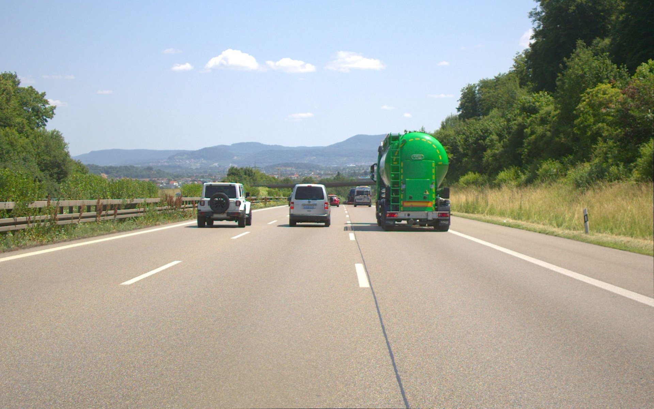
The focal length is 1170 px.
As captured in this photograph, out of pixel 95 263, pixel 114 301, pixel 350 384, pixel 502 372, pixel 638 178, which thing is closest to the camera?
pixel 350 384

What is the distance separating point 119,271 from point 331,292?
506 centimetres

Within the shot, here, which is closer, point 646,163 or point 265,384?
point 265,384

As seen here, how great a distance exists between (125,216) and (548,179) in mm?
42362

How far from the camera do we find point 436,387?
8849 mm

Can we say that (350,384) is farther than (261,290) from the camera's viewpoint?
No

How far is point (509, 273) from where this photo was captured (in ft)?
68.4

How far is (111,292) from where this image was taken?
1636 cm

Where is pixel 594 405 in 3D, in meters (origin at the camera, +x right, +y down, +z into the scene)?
(1.89, 1.42, 8.17)

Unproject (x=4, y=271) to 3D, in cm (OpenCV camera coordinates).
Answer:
(-549, 121, 2003)

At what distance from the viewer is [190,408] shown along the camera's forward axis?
7907 mm

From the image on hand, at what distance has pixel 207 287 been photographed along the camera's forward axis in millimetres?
17223

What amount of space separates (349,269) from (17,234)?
11.2 m

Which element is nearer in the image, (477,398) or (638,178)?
(477,398)

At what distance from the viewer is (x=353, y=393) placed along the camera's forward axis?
28.0 ft

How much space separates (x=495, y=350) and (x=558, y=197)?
5361 centimetres

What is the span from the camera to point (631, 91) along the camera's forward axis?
2801 inches

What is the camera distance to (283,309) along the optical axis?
1424cm

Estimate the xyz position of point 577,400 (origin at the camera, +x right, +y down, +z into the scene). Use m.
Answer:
(1.82, 1.43, 8.40)

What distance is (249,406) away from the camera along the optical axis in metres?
7.98

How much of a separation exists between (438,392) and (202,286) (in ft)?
29.8

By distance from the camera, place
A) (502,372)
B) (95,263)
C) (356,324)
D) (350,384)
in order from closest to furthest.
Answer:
(350,384) → (502,372) → (356,324) → (95,263)

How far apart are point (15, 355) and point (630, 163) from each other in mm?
48258
